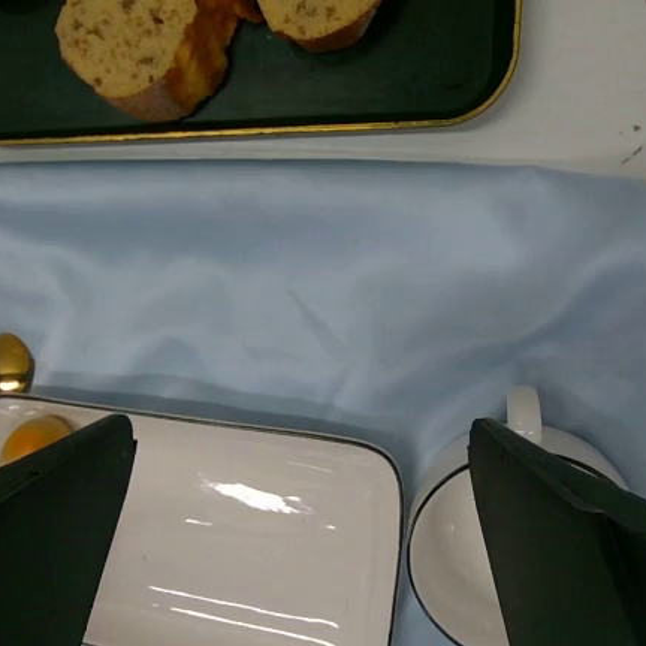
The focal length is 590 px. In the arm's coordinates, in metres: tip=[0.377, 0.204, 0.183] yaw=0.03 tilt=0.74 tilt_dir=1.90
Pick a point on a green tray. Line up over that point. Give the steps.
Green tray: at (432, 63)
Spot straight below the gripper: (389, 342)
Gap right in the picture ≈ 0.017 m
Gap up in the picture ≈ 0.132 m
Picture right, in the arm's axes = (cos(yaw), sin(yaw)) = (cos(0.03), sin(0.03)) = (1.000, 0.030)
Picture up, in the arm's axes = (-sin(yaw), cos(yaw)) = (-0.030, 1.000)
Move = gap right × picture right + gap up × picture up = 0.017 × (1.000, 0.030) + 0.132 × (-0.030, 1.000) = (0.013, 0.133) m
New position = tip + move = (0.377, 0.204) + (0.013, 0.133) = (0.390, 0.337) m
Length of the move = √(0.013² + 0.133²) = 0.134 m
Already lined up (within 0.02 m)? 0.134 ≥ 0.02, so no
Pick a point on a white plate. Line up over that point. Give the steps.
White plate: at (253, 561)
Spot straight below the gripper: (389, 342)
Gap right in the picture ≈ -0.072 m
Gap up in the picture ≈ -0.125 m
Picture right, in the arm's axes = (cos(yaw), sin(yaw)) = (cos(0.03), sin(0.03)) = (1.000, 0.030)
Picture up, in the arm's axes = (-sin(yaw), cos(yaw)) = (-0.030, 1.000)
Move = gap right × picture right + gap up × picture up = -0.072 × (1.000, 0.030) + (-0.125) × (-0.030, 1.000) = (-0.068, -0.127) m
New position = tip + move = (0.377, 0.204) + (-0.068, -0.127) = (0.309, 0.077) m
Length of the move = √((-0.068)² + (-0.127)²) = 0.144 m
Already lined up (within 0.02 m)? 0.144 ≥ 0.02, so no
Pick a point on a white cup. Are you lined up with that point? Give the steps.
White cup: at (449, 568)
Spot straight below the gripper: (389, 342)
Gap right in the picture ≈ 0.035 m
Gap up in the picture ≈ -0.107 m
Picture right, in the arm's axes = (cos(yaw), sin(yaw)) = (cos(0.03), sin(0.03)) = (1.000, 0.030)
Picture up, in the arm's axes = (-sin(yaw), cos(yaw)) = (-0.030, 1.000)
Move = gap right × picture right + gap up × picture up = 0.035 × (1.000, 0.030) + (-0.107) × (-0.030, 1.000) = (0.038, -0.106) m
New position = tip + move = (0.377, 0.204) + (0.038, -0.106) = (0.415, 0.098) m
Length of the move = √(0.038² + (-0.106)²) = 0.113 m
Lined up (within 0.02 m)? 0.113 ≥ 0.02, so no
